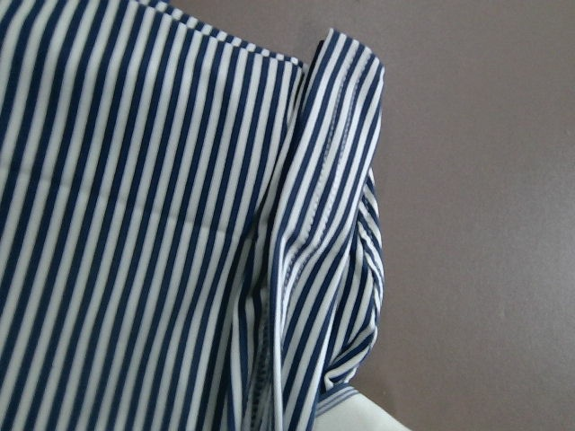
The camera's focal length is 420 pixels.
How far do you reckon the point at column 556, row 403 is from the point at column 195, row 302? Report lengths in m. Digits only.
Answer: 0.204
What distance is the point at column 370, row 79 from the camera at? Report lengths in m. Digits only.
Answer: 0.176
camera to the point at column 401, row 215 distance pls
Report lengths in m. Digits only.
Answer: 0.196
